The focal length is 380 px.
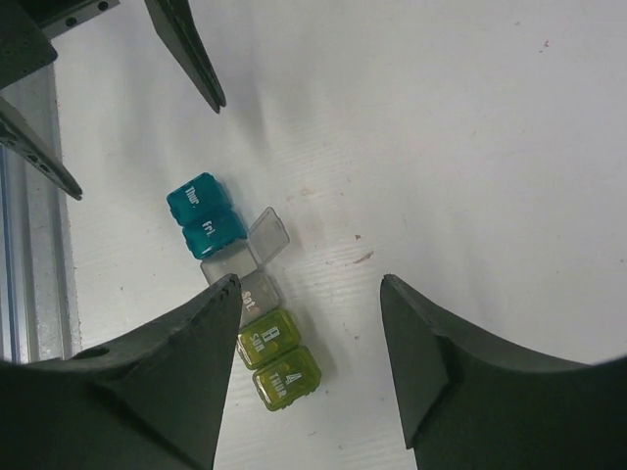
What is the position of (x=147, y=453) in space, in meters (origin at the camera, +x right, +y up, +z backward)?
(-0.032, -0.041, -0.071)

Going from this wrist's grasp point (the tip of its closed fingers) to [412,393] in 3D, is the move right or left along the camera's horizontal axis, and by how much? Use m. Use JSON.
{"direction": "right", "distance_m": 0.028}

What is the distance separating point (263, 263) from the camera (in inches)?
11.39

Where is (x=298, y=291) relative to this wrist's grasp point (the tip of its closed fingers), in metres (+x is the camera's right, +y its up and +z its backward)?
(-0.011, -0.022, -0.133)

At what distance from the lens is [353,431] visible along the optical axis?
260 mm

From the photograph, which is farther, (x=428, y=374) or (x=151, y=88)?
(x=151, y=88)

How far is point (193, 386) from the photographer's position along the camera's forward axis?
0.298 ft

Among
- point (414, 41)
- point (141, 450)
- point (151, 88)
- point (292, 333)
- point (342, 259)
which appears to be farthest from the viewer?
point (151, 88)

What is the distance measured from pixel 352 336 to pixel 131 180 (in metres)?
0.22

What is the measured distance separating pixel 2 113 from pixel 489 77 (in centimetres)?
30.9

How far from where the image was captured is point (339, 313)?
0.903 ft

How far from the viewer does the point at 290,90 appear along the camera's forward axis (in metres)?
0.31

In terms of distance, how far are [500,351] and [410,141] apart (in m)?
0.24

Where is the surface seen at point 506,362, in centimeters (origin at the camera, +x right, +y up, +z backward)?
(3.4, -2.2, -6.7)

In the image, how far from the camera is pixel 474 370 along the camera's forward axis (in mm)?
64

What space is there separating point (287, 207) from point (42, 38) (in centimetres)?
17.6

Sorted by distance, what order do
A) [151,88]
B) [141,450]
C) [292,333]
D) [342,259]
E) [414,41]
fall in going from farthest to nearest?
[151,88], [414,41], [342,259], [292,333], [141,450]

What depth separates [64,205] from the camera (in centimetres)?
32.6

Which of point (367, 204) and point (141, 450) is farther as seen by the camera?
point (367, 204)

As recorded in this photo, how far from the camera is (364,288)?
0.28 meters

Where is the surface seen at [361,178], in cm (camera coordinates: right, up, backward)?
(3.6, 4.5, -29.1)

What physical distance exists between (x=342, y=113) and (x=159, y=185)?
0.16m

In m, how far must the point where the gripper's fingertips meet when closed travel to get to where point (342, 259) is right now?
0.13

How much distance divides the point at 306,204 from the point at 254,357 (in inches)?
4.65

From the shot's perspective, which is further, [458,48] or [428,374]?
[458,48]

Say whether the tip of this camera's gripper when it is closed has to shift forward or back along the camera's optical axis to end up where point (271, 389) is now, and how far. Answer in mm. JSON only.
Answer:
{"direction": "forward", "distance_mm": 98}

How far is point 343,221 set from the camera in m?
0.29
